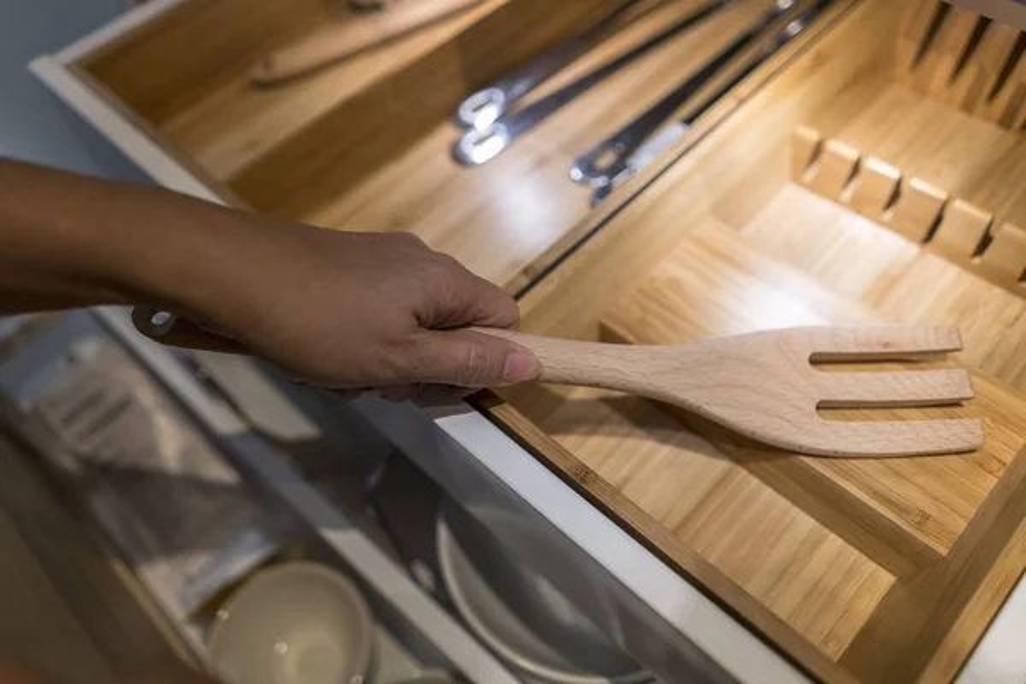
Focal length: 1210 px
Query: How long do you think the wooden spatula located at (x=742, y=383) is? Tell me briefly.
Result: It's 30.0 centimetres long.
Query: What's the depth to the wooden spatula located at (x=742, y=383)? Tell me briefly.
Result: About 43.4 centimetres.
